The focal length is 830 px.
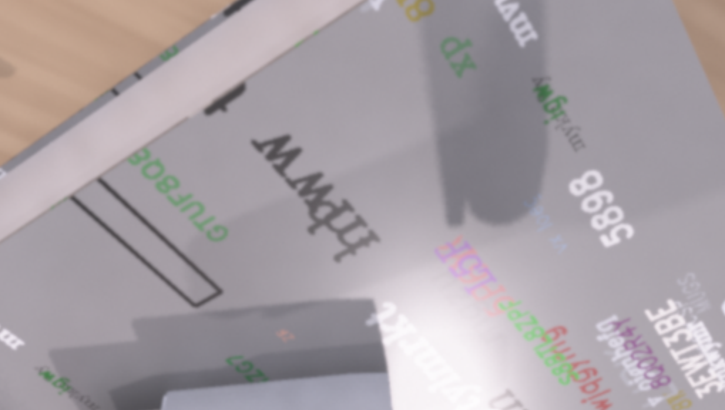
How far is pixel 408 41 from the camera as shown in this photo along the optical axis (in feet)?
0.340

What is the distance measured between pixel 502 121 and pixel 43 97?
78mm

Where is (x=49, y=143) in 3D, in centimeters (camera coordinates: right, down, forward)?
(-5.4, -1.1, 14.5)

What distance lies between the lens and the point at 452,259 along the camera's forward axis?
0.410 ft

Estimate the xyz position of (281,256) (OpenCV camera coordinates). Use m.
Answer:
(-0.012, 0.008, 0.123)

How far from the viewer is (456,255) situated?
125 millimetres

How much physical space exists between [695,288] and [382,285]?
50 mm

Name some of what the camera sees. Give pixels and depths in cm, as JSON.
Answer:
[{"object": "book", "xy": [334, 231], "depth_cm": 12.1}]

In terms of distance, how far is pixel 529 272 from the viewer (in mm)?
127

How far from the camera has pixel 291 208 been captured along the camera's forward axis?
118mm

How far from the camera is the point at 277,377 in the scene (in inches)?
5.46

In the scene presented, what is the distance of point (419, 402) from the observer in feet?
0.473

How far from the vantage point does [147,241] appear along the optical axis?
0.120 m
